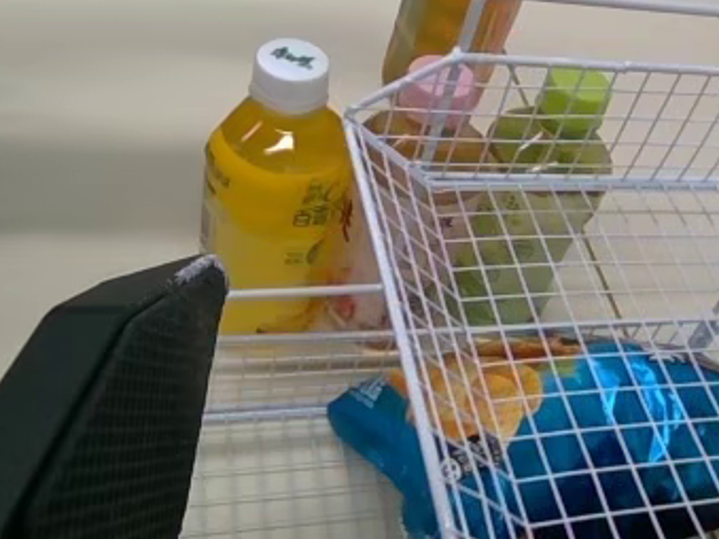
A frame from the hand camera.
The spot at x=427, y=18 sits 13.5 inches from the camera.
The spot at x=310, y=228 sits 13.3 inches from the camera.
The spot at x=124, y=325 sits 3.0 inches from the camera.
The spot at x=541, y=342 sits 12.0 inches from the camera.
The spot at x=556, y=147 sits 13.4 inches from the camera.
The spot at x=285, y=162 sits 12.5 inches from the camera.
